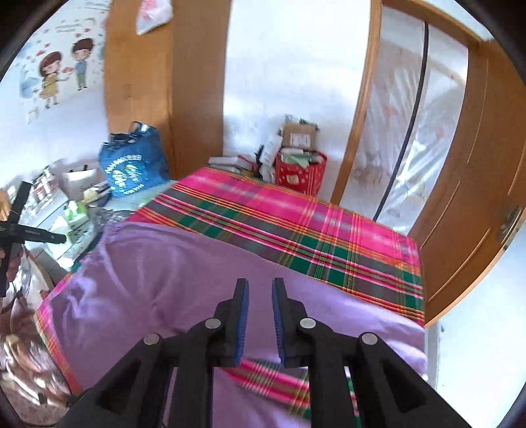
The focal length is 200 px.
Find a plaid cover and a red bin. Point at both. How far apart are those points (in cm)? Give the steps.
Plaid cover: pixel (324, 241), depth ≈ 45.9 cm
Red bin: pixel (305, 180), depth ≈ 117.8 cm
Gap across the image ≈ 35.2 cm
Depth gap = 117.8 − 45.9 = 71.9 cm
Total distance = √(gap across the image² + depth gap²) = √(35.2² + 71.9²) = 80.1 cm
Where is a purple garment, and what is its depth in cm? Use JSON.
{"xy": [148, 278], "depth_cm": 32.7}
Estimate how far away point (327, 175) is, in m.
1.35
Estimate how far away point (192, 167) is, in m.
1.31
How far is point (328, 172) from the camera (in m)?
1.33
